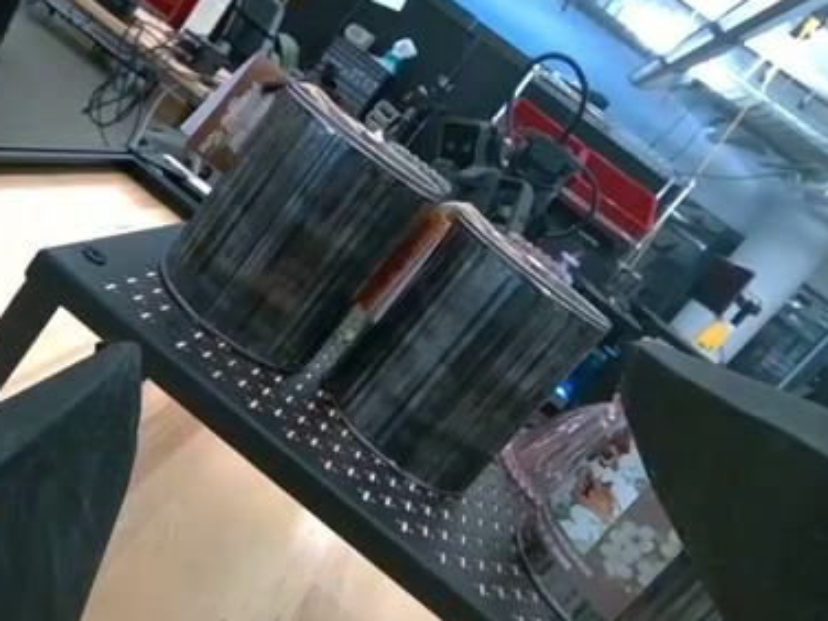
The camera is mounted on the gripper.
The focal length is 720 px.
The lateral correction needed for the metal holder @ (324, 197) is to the left.
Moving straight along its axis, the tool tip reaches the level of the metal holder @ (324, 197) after 151 millimetres.
